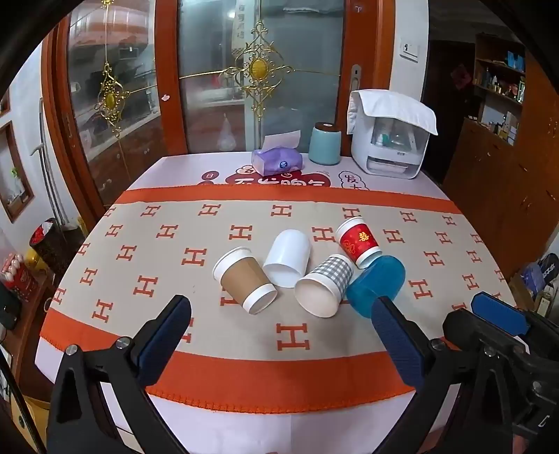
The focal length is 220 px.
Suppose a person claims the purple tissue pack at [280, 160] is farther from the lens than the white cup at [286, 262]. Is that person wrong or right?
right
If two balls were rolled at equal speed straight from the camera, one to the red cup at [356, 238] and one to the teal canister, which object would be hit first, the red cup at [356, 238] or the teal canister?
the red cup
